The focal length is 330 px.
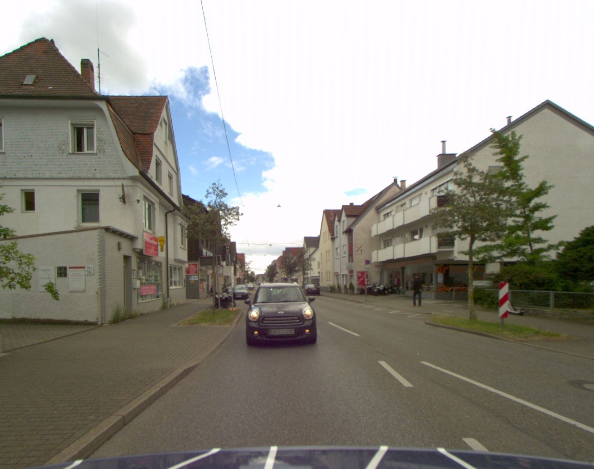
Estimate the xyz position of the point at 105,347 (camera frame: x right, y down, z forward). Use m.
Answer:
(-4.93, 2.87, 7.67)

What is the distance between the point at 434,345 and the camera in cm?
831

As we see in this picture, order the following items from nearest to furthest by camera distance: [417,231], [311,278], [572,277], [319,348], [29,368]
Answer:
1. [29,368]
2. [319,348]
3. [572,277]
4. [417,231]
5. [311,278]

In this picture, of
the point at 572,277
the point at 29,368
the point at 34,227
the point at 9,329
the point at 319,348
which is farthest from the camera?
the point at 34,227

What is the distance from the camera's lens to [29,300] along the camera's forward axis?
419 inches

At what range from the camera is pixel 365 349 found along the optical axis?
7597 mm

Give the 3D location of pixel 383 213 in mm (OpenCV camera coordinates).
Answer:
(8984, -1994, 35948)

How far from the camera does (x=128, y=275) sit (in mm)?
13177

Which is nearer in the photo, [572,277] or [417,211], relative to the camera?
[572,277]

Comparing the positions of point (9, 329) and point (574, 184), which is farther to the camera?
point (574, 184)

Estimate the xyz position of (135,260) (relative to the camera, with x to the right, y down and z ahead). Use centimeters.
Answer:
(-710, 114, 1371)

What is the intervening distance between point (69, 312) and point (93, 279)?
1446 millimetres

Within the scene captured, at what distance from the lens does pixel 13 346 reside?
7.56 meters

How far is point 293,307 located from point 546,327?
27.5 ft

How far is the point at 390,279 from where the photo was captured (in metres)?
34.7

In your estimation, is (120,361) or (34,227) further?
(34,227)

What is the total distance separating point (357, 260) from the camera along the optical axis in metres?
36.0

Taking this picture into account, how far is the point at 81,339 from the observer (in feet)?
28.8

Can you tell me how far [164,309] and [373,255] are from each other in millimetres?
23488

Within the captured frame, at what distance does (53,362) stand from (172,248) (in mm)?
14465

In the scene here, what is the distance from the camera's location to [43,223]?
13098mm

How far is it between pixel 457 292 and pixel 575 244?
46.5 ft

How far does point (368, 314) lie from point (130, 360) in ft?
39.2
